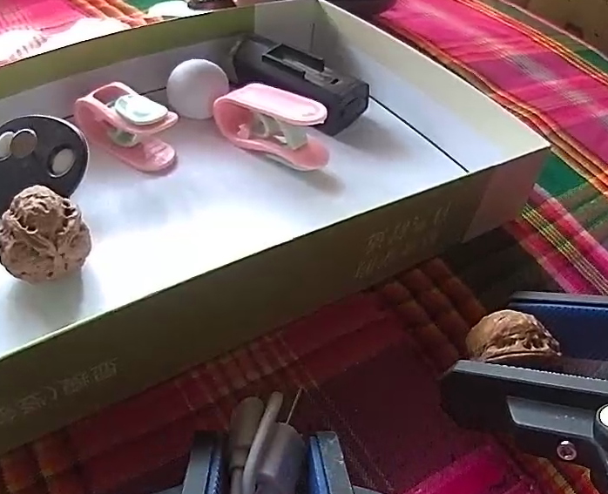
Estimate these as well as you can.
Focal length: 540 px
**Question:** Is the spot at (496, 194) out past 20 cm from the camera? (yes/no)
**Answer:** no

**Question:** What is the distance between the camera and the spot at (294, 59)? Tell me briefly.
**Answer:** 22.8 cm from the camera.

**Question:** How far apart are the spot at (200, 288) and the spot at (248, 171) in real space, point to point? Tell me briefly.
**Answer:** Estimated: 9.2 cm.

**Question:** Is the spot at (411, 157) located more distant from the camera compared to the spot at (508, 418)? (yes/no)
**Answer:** yes

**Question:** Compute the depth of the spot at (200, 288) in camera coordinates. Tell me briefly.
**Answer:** Roughly 11.5 cm from the viewpoint.

